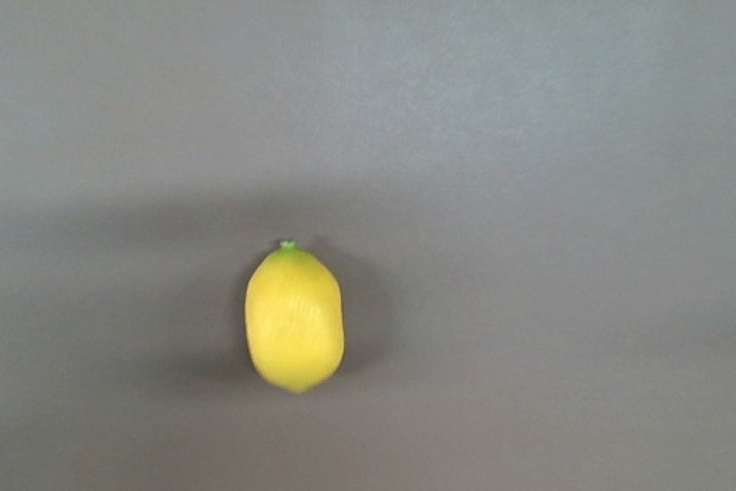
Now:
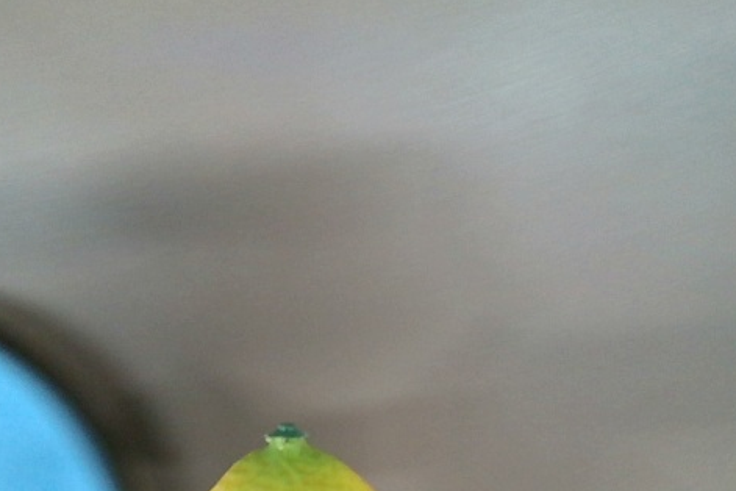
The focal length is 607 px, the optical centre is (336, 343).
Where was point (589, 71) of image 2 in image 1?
[131, 69]
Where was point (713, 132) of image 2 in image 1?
[199, 108]
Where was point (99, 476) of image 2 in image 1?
out of view
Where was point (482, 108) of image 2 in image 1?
[76, 85]
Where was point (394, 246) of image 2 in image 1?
[35, 159]
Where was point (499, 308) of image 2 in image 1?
[95, 201]
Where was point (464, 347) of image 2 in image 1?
[79, 223]
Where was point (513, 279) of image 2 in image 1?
[102, 184]
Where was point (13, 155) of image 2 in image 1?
out of view
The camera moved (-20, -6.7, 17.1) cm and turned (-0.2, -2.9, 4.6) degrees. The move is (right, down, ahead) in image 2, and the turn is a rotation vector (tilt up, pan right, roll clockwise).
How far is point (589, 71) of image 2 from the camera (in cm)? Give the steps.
In image 1: (131, 69)
Lens distortion: small
With the camera's turn undone = (131, 69) rotated by (0.2, 2.9, -4.6) degrees = (143, 87)
Disparity in x = 143 − 589 = -446 px
Pixels from centre = 143 − 336 = -193 px
Depth = (focal length × move right − pixels from centre × move ahead) ÷ disparity = (607 × (-20) − (-193) × 17.1) ÷ (-446) = (-12140 − (-3300.3)) ÷ (-446) = -8839.7 ÷ (-446) = 19.8 cm
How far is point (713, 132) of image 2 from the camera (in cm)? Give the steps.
In image 1: (199, 108)
Lens distortion: small
With the camera's turn undone = (199, 108) rotated by (0.2, 2.9, -4.6) degrees = (213, 119)
Disparity in x = 213 − 713 = -500 px
Pixels from centre = 213 − 336 = -123 px
Depth = (focal length × move right − pixels from centre × move ahead) ÷ disparity = (607 × (-20) − (-123) × 17.1) ÷ (-500) = (-12140 − (-2103.3)) ÷ (-500) = -10036.7 ÷ (-500) = 20.1 cm
